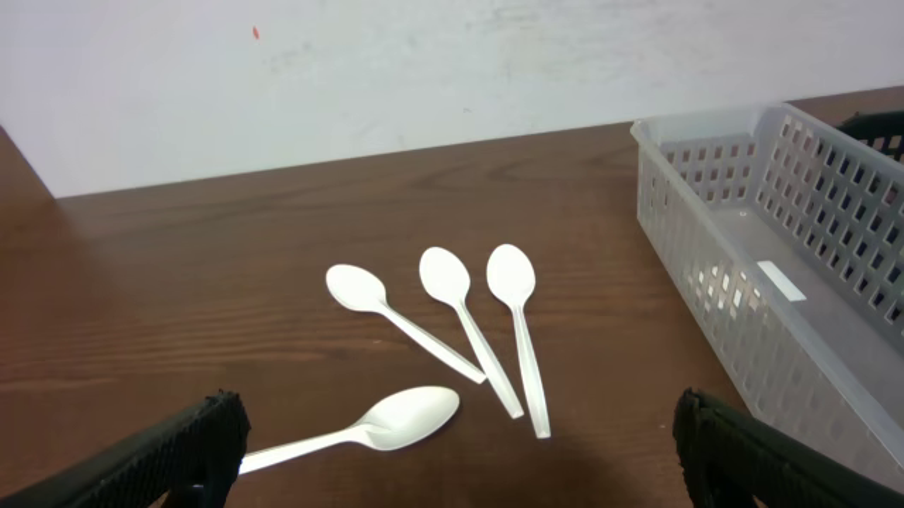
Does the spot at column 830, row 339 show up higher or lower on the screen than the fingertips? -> higher
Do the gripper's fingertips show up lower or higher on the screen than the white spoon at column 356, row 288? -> lower
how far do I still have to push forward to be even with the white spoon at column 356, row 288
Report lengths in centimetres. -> 25.1
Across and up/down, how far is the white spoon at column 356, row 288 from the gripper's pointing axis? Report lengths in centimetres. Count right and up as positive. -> (-8.0, -11.7)
